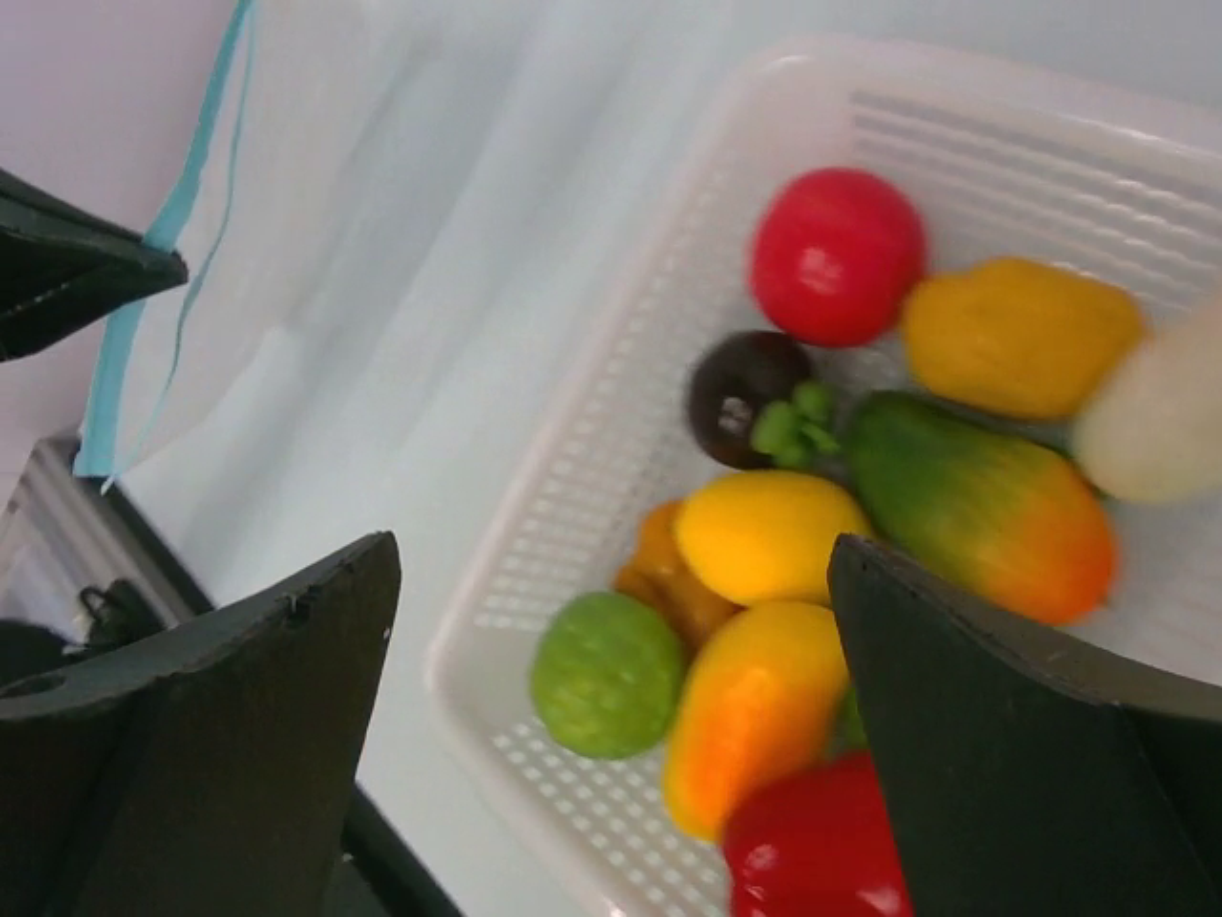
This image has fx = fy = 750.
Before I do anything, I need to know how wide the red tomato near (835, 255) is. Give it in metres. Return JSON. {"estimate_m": 0.069}
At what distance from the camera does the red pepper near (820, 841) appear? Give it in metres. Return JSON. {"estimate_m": 0.249}
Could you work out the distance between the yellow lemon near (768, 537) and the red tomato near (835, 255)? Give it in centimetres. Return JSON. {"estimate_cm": 12.0}
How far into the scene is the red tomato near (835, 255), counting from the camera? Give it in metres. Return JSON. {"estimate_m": 0.310}
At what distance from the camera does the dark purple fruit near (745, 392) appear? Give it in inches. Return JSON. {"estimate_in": 13.2}
